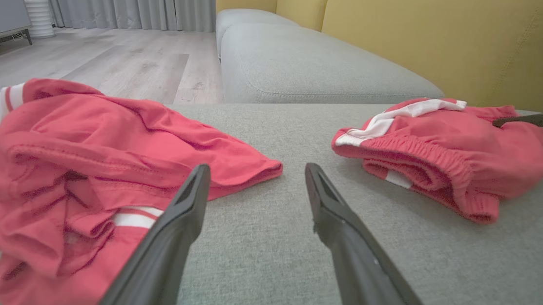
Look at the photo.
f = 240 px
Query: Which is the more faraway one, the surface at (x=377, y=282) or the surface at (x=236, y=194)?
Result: When the surface at (x=377, y=282) and the surface at (x=236, y=194) are compared by camera distance, the farther is the surface at (x=236, y=194).
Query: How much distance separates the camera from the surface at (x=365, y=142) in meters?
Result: As far as I can tell, the surface at (x=365, y=142) is 0.192 m from the camera.
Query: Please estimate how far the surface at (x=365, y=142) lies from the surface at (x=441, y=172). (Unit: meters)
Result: The actual distance between the surface at (x=365, y=142) and the surface at (x=441, y=172) is close to 0.054 m.
